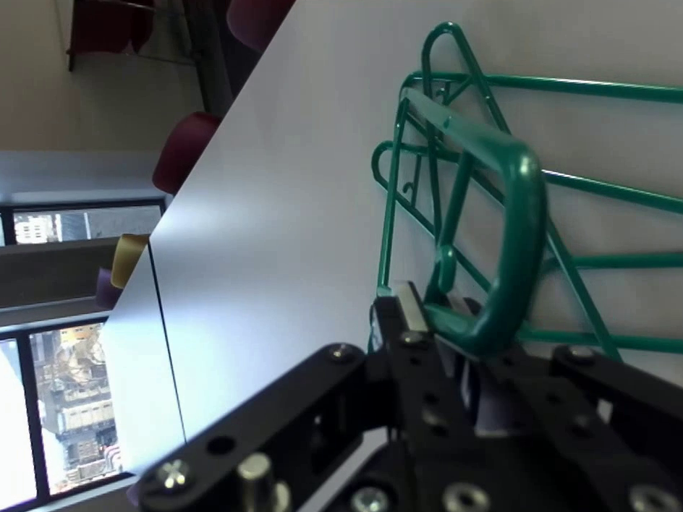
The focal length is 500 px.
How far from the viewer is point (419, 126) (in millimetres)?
458

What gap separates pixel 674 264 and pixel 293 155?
0.476 metres

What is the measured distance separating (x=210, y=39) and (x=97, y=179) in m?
1.083

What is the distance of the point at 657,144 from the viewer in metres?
0.303

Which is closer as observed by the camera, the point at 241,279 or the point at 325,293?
the point at 325,293

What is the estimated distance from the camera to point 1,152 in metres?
2.395

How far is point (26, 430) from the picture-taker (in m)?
2.788

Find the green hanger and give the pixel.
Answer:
(527, 241)

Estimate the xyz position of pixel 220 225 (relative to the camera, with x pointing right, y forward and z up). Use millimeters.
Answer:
(-230, 930, 58)

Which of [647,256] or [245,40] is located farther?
[245,40]

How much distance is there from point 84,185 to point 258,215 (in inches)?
104.80

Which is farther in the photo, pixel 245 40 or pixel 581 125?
pixel 245 40

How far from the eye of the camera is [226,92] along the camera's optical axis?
2.751 m

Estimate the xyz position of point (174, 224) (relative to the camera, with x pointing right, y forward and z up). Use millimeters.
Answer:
(-407, 1196, 77)

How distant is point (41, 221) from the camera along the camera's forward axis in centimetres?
311.4

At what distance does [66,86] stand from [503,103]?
2.815 metres

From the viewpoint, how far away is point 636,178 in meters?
0.315

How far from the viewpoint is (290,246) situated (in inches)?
27.79
